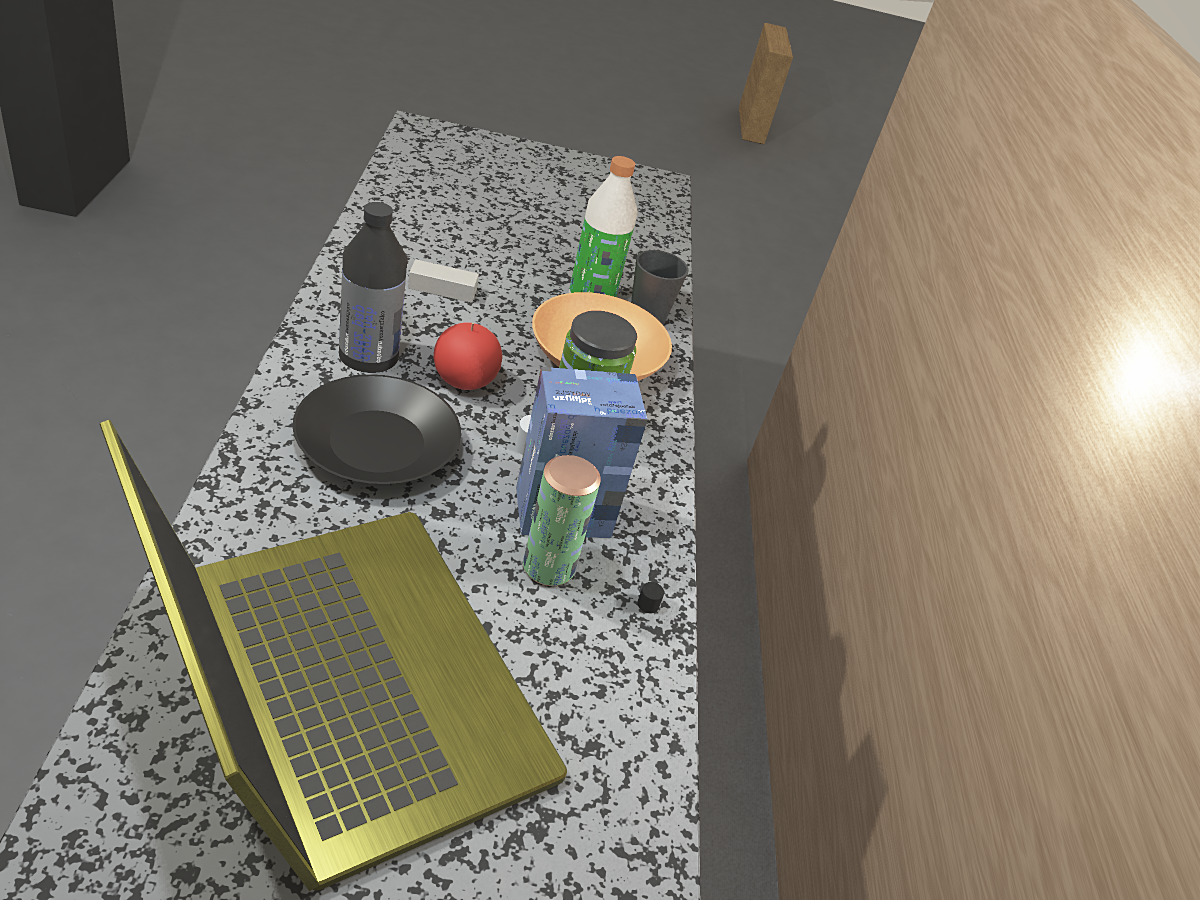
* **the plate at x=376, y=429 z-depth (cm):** 110.5
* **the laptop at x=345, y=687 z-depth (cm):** 84.8
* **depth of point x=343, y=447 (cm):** 107.4
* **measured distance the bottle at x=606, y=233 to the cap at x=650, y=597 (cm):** 52.0
